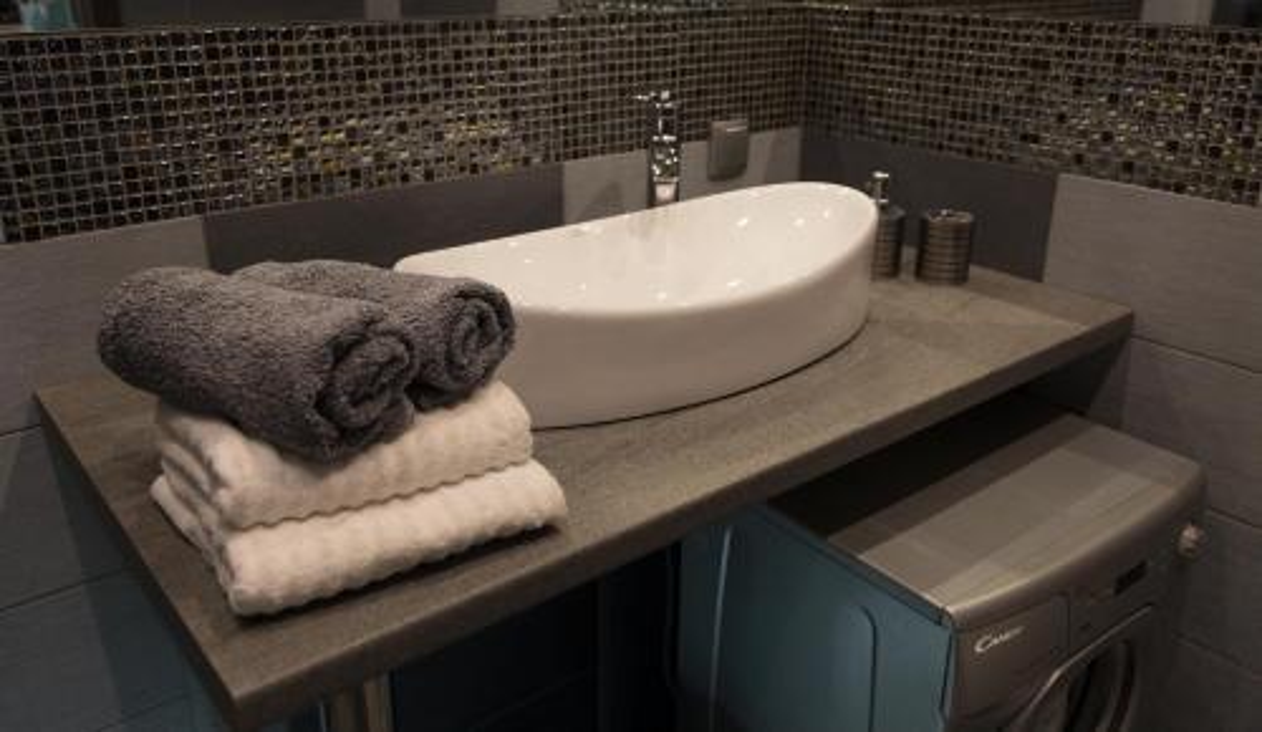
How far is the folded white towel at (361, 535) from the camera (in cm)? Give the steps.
Opposite edges: (163, 514), (567, 506)
Physical span: about 30.4 cm
Span in pixels = sqrt((567 - 163)^2 + (514 - 506)^2) = 404 px
Focal length: about 1050 px
Distance from the camera = focal length * physical span / span in pixels = 1050 * 30.4 / 404 = 79.0 cm
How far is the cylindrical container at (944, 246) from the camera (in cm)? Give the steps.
Opposite edges: (944, 208), (944, 283)
Physical span: about 10.7 cm
Span in pixels = 283 - 208 = 75 px
Distance from the camera = focal length * physical span / span in pixels = 1050 * 10.7 / 75 = 149.8 cm
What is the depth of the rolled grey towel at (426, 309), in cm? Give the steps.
Opposite edges: (264, 261), (458, 401)
Physical span: about 19.7 cm
Span in pixels = sqrt((458 - 264)^2 + (401 - 261)^2) = 239 px
Distance from the camera = focal length * physical span / span in pixels = 1050 * 19.7 / 239 = 86.5 cm
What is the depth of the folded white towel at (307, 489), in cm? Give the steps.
Opposite edges: (160, 457), (532, 428)
Physical span: about 28.3 cm
Span in pixels = sqrt((532 - 160)^2 + (457 - 428)^2) = 373 px
Distance from the camera = focal length * physical span / span in pixels = 1050 * 28.3 / 373 = 79.7 cm
